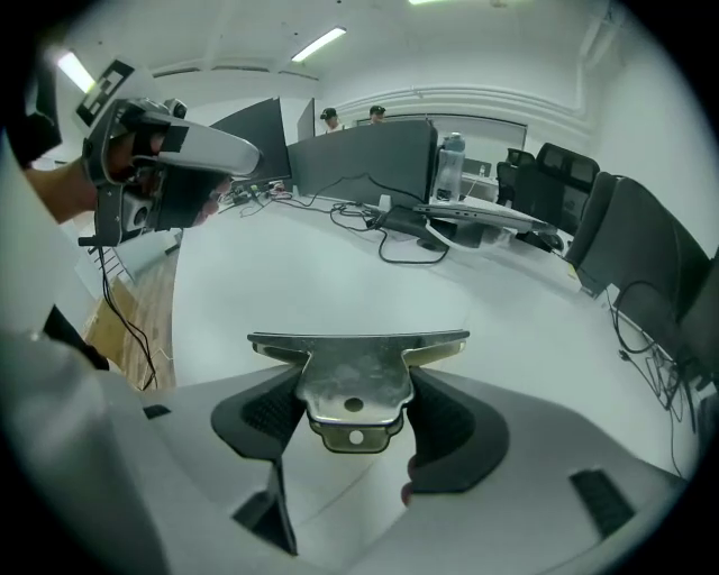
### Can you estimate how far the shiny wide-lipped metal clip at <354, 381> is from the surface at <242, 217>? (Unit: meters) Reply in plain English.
In the real scene, the surface at <242, 217> and the shiny wide-lipped metal clip at <354, 381> are separated by 0.801 m, point to point.

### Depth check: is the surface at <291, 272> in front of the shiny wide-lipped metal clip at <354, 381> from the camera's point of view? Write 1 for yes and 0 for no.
0

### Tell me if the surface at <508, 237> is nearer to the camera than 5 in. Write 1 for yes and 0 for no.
0

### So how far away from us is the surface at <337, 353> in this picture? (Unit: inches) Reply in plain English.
The surface at <337, 353> lies at roughly 3.6 in from the camera.

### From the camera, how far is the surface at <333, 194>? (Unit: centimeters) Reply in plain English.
The distance between the lens and the surface at <333, 194> is 62.0 cm.

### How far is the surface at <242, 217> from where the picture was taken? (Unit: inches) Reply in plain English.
The surface at <242, 217> has a depth from the camera of 23.9 in.

